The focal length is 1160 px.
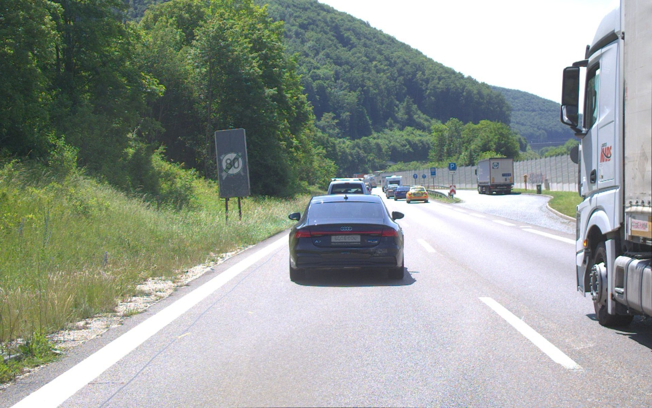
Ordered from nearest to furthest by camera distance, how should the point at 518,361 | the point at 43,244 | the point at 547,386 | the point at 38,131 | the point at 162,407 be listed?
the point at 162,407 → the point at 547,386 → the point at 518,361 → the point at 43,244 → the point at 38,131

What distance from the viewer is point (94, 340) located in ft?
39.8

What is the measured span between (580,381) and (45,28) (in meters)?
29.2

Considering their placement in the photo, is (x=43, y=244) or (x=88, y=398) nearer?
(x=88, y=398)

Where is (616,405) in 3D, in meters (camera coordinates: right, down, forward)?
(2.08, 1.45, 8.27)

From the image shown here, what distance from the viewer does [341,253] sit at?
17.8 meters

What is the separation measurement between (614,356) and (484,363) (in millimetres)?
1368

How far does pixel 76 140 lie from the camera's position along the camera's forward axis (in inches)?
1573

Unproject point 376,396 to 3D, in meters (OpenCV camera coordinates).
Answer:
(0.39, 1.45, 8.66)

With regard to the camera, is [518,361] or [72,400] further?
[518,361]

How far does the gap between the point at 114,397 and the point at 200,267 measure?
49.6ft

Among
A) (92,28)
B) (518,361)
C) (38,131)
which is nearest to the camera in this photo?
(518,361)

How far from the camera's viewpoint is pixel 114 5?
45952 mm

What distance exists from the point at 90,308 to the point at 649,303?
22.9 feet

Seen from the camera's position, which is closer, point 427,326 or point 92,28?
point 427,326

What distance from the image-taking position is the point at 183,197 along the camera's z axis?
46.9 meters

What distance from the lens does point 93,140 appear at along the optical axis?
40.4 meters

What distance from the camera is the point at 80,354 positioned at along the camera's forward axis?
35.5 ft

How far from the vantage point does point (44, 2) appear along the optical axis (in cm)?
3936

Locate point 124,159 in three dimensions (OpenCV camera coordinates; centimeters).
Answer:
(-724, -144, 4237)

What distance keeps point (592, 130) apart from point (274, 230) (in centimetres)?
2259

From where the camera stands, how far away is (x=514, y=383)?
9127 mm

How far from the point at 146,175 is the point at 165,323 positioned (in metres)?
31.5
